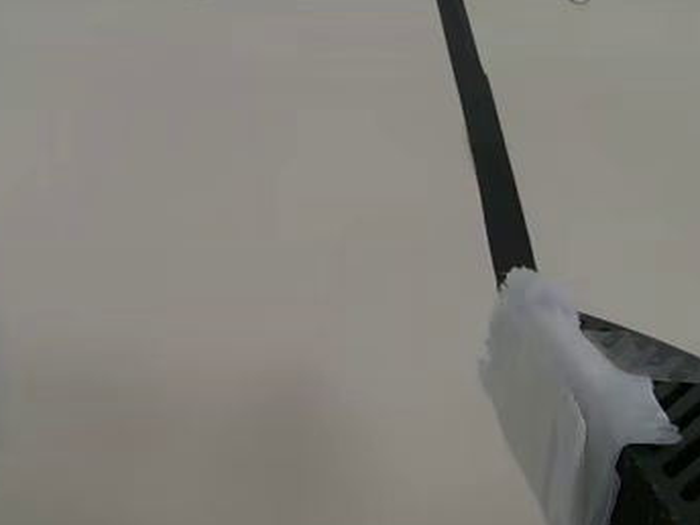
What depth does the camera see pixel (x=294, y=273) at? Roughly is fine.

0.38 metres

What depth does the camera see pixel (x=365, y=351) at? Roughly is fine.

0.35 metres

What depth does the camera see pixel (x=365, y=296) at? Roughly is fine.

0.37 metres

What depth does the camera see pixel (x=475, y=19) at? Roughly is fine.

0.54 metres

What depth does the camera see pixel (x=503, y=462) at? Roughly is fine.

0.31 metres

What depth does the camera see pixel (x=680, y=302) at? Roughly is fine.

0.38 metres

